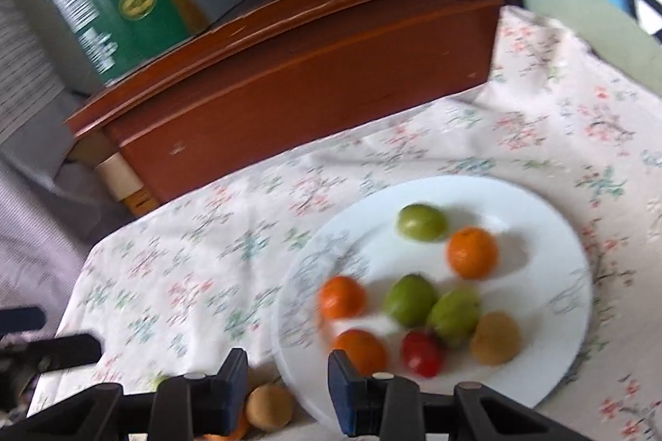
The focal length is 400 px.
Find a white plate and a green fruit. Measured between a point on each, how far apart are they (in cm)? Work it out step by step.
White plate: pixel (542, 280), depth ≈ 20.6 cm
Green fruit: pixel (410, 300), depth ≈ 22.0 cm
Offset in the image plane ≈ 8.4 cm
Depth offset = 22.0 − 20.6 = 1.4 cm
Total distance = √(offset in the image plane² + depth offset²) = √(8.4² + 1.4²) = 8.5 cm
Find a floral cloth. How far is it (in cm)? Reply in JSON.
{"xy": [182, 287], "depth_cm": 37.1}
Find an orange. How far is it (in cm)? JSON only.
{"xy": [473, 250], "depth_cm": 22.1}
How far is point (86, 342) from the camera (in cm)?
19.7
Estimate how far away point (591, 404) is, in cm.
15.3
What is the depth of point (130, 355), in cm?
34.2
